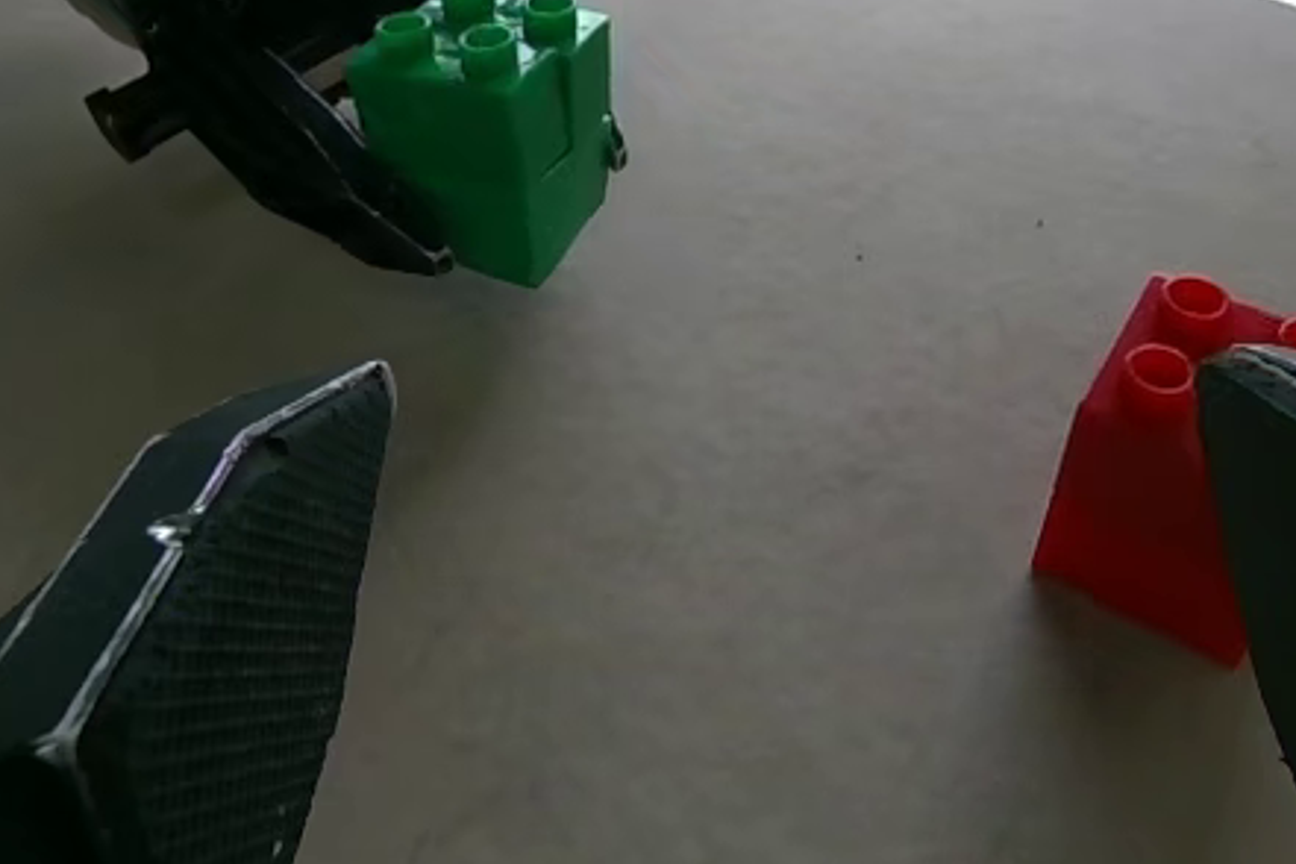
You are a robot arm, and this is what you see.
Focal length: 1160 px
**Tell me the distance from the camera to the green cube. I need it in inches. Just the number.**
7.2

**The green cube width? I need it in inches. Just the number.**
1.7

